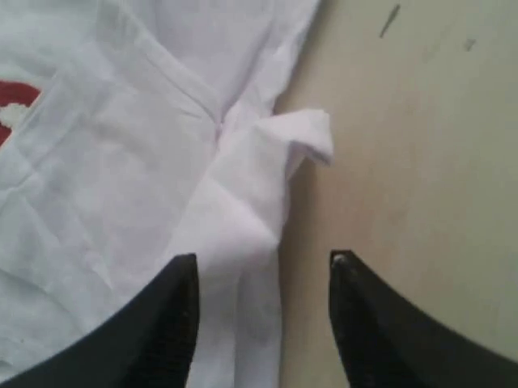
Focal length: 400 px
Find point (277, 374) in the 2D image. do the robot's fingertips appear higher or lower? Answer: higher
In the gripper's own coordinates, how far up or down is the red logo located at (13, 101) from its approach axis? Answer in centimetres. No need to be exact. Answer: 3 up
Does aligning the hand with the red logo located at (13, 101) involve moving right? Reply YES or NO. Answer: NO
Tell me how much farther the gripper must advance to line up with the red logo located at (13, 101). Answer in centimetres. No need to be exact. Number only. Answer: 13
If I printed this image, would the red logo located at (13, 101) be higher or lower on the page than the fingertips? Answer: higher
